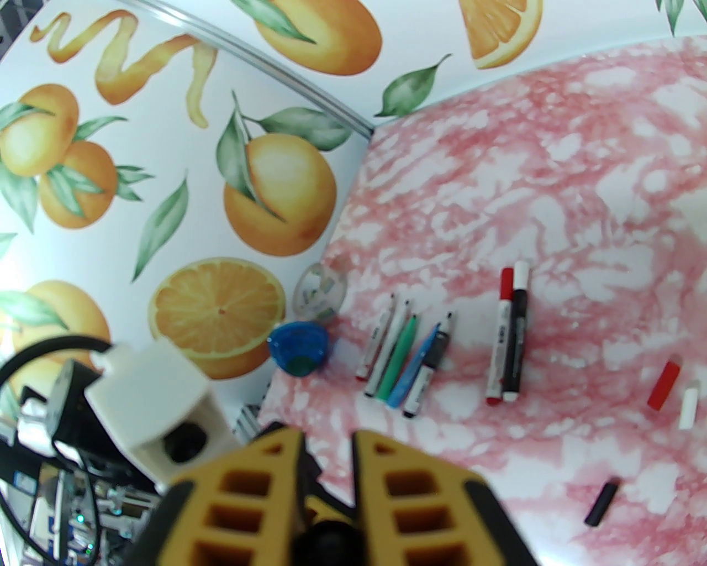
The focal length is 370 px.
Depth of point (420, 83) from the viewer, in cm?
~64.3 cm.
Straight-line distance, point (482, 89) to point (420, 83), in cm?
~14.8 cm.
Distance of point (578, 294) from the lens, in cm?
~28.8 cm.
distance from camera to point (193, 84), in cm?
~69.1 cm.
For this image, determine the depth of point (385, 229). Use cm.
~61.7 cm.
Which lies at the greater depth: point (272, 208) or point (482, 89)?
Point (272, 208).
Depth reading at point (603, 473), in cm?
~18.9 cm.
